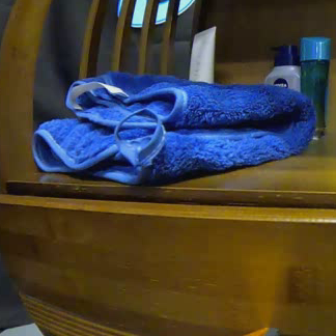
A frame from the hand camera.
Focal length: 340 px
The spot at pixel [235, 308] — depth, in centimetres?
I'd estimate 12.9cm.
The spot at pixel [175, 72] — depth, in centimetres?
I'd estimate 46.1cm.
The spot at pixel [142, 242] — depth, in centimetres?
I'd estimate 14.9cm.
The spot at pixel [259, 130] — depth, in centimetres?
I'd estimate 23.2cm.
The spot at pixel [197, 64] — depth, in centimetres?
I'd estimate 43.4cm.
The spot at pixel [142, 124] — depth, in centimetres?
I'd estimate 19.6cm.
